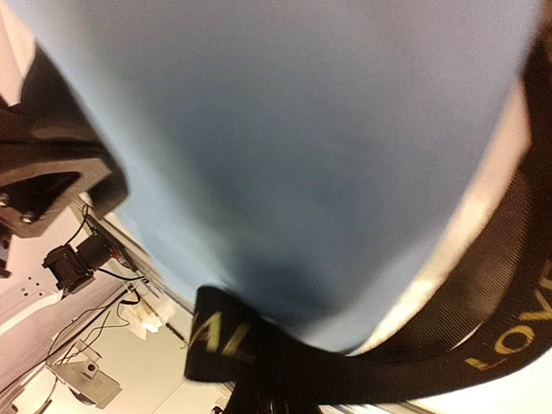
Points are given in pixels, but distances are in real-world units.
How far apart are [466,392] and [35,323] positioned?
0.860 metres

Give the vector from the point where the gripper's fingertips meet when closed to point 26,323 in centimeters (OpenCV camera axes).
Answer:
(-61.5, 23.9, 44.0)

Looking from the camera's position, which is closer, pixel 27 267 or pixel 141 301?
pixel 27 267

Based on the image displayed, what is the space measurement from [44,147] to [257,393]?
131 mm

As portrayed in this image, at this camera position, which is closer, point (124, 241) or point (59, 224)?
point (124, 241)

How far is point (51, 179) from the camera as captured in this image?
12.6cm

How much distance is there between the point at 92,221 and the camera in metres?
0.551

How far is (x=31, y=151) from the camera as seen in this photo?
10.3 cm

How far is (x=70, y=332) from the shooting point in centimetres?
65.2

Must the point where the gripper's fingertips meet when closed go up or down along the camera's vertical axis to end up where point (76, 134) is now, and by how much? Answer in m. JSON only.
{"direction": "up", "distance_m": 0.084}

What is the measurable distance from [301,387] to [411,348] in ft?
0.189

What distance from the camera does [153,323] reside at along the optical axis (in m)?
0.821

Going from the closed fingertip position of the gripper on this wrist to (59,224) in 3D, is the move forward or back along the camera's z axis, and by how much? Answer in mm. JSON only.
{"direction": "forward", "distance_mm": 513}

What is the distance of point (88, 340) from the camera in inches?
28.42

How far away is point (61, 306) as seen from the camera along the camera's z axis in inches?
24.52

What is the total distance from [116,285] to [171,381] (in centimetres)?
109.6

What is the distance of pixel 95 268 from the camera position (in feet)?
1.640

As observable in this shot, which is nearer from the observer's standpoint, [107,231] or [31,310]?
[31,310]

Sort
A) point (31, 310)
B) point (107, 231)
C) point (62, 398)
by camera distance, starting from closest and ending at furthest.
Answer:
point (31, 310)
point (107, 231)
point (62, 398)

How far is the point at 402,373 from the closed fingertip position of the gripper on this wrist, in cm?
5.3

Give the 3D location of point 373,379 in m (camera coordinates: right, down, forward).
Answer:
(0.040, 0.067, 0.097)

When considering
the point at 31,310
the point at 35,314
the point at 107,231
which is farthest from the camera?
the point at 35,314

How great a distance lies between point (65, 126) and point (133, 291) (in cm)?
81.8

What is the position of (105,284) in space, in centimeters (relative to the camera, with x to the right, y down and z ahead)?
(-45.8, 21.4, 72.6)

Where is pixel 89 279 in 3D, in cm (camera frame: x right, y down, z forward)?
(-34.4, 13.6, 48.5)

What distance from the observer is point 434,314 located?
90 millimetres

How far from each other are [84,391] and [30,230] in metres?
0.781
